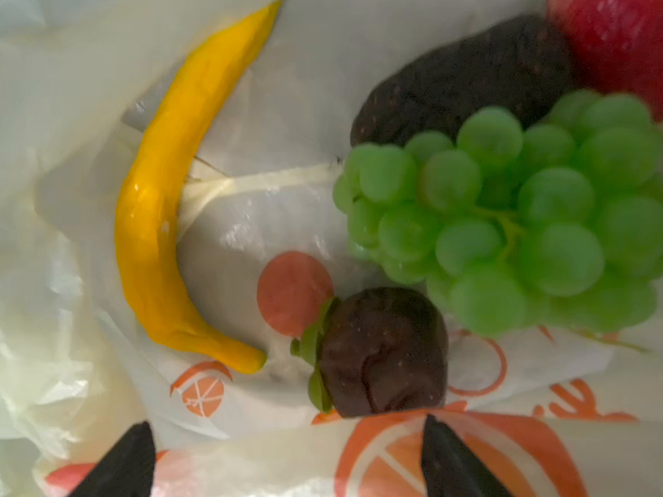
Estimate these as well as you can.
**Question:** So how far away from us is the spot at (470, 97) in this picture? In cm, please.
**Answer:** Estimated at 14.2 cm.

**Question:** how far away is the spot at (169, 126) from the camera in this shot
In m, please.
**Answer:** 0.181 m, roughly.

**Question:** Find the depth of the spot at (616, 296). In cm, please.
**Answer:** I'd estimate 12.3 cm.

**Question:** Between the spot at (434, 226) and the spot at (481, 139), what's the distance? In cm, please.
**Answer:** Roughly 2.7 cm in a straight line.

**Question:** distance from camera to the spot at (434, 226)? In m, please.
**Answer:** 0.120 m from the camera.

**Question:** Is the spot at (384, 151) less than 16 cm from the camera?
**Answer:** yes

